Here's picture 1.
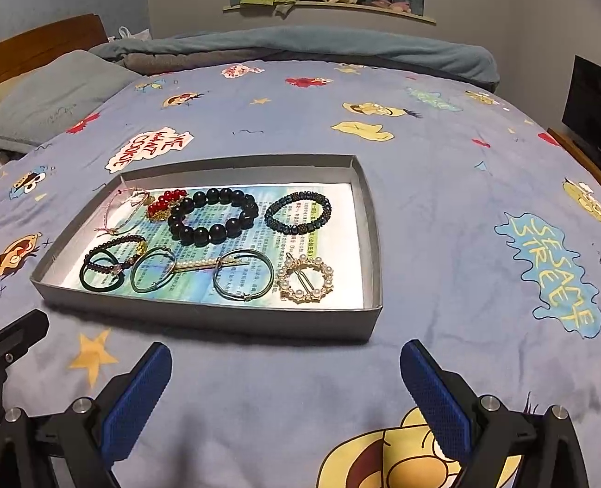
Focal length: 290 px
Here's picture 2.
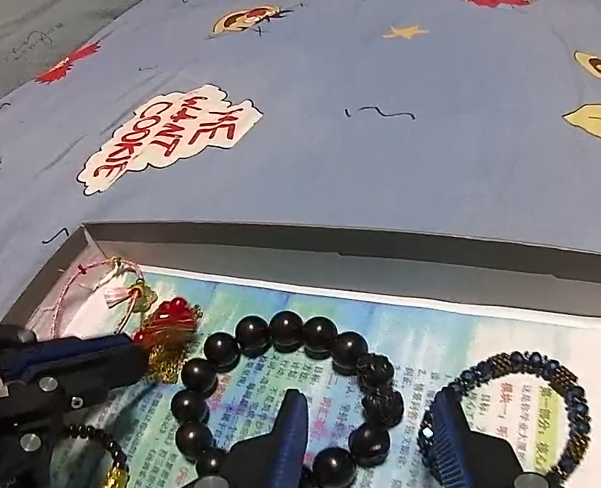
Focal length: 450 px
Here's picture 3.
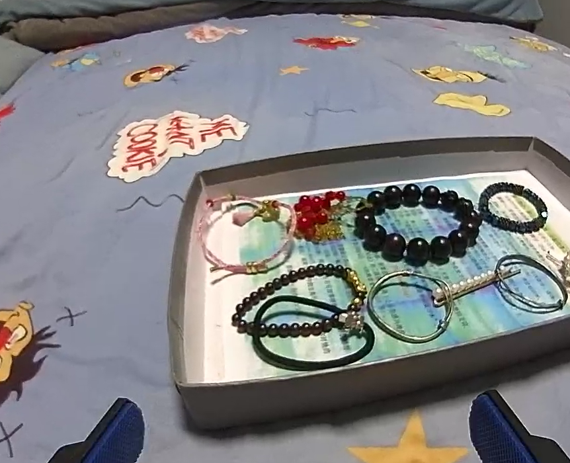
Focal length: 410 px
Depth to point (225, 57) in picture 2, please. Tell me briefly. It's about 47.7 cm away.
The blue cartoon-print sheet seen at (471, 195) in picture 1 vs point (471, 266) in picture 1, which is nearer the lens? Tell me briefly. That's point (471, 266) in picture 1.
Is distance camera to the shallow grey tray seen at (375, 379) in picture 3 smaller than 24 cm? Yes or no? Yes
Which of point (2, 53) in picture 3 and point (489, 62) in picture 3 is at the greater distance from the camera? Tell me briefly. Point (2, 53) in picture 3, by depth.
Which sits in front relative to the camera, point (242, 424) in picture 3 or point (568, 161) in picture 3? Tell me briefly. Point (242, 424) in picture 3, by the look of it.
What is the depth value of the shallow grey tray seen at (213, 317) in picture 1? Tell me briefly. Approximately 16.1 cm.
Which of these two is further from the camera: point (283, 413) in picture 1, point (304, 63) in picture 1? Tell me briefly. Point (304, 63) in picture 1 is deeper.
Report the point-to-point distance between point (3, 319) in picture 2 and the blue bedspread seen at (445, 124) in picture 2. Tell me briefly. My estimate is 29.7 cm.
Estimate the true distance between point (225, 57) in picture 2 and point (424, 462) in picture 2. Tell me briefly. Roughly 46.5 cm.
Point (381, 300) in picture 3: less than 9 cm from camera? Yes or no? No
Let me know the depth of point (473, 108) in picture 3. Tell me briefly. Depth: 45.5 cm.
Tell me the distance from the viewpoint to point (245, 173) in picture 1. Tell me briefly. I'd say 30.5 cm.
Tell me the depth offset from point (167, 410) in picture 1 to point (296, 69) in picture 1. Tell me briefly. Around 69.4 cm deeper.
